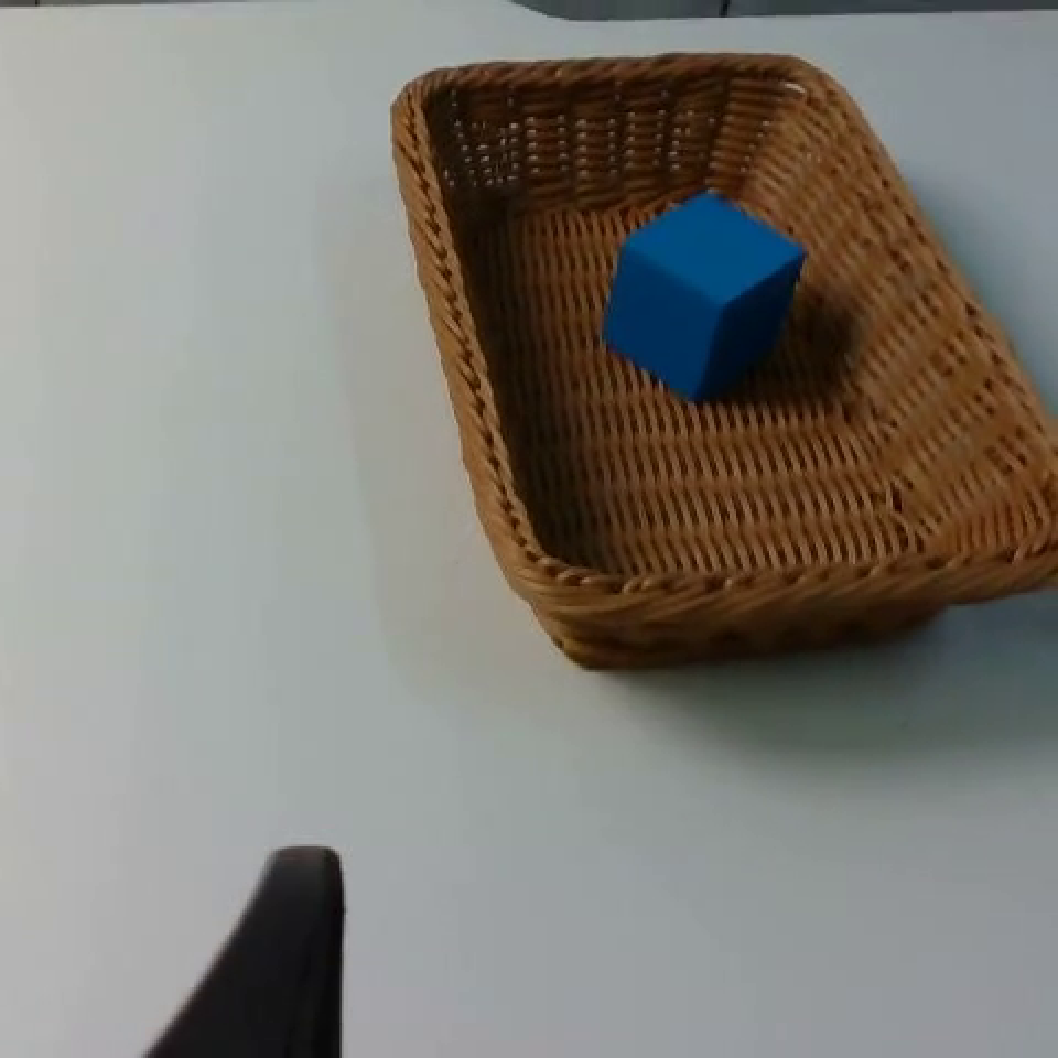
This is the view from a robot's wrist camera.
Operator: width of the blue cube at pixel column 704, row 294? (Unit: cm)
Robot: 7.7 centimeters.
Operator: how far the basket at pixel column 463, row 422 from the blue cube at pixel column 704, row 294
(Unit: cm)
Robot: 11.5 centimeters.
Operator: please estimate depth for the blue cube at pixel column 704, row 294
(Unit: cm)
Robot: 51.0 centimeters.
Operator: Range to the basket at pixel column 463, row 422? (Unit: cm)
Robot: 46.7 centimeters.
